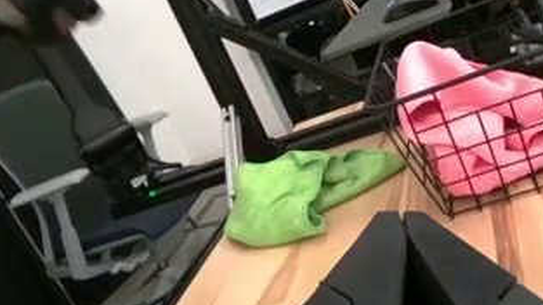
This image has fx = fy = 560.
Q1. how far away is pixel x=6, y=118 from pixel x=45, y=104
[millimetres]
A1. It comes to 210 mm.

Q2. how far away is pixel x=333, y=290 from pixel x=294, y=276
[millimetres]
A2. It comes to 459 mm.

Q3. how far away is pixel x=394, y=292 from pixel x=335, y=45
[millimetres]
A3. It comes to 1215 mm.

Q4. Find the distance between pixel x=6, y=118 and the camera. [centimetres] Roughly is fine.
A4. Roughly 202 cm.

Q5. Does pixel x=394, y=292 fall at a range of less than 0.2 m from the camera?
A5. Yep.

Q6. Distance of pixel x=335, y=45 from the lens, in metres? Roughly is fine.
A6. 1.25 m or so.

